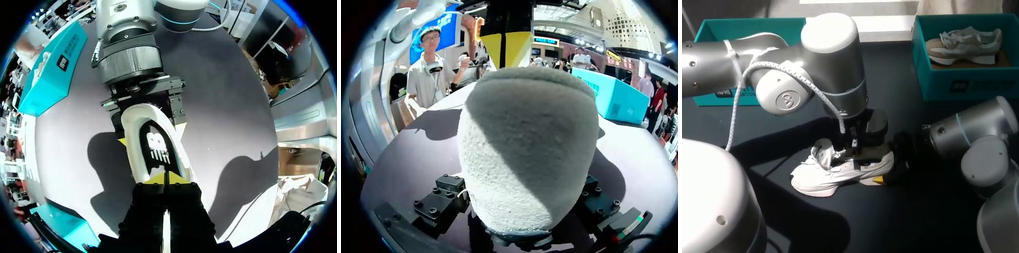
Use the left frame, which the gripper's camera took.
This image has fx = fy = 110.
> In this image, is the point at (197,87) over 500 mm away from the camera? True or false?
false
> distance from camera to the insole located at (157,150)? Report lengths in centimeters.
19.1 cm
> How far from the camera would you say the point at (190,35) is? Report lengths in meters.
0.279 m
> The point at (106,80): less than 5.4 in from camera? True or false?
true
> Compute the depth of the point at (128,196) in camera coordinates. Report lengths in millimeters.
208 mm
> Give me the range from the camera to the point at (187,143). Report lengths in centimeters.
22.6 cm
